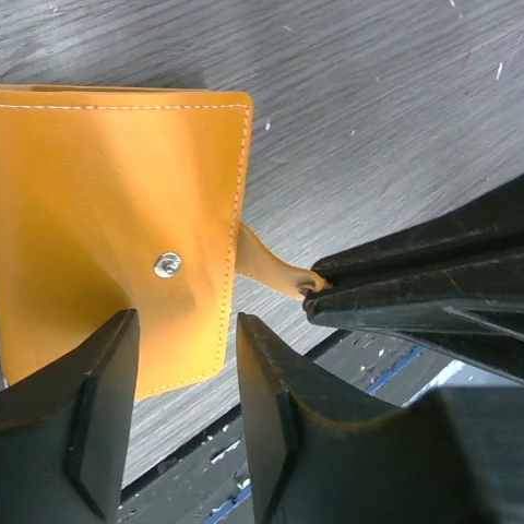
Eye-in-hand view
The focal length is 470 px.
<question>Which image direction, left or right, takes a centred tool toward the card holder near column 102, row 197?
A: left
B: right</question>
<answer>A</answer>
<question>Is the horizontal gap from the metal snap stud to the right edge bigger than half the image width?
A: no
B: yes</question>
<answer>B</answer>
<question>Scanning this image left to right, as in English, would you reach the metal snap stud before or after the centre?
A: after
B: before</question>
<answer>B</answer>
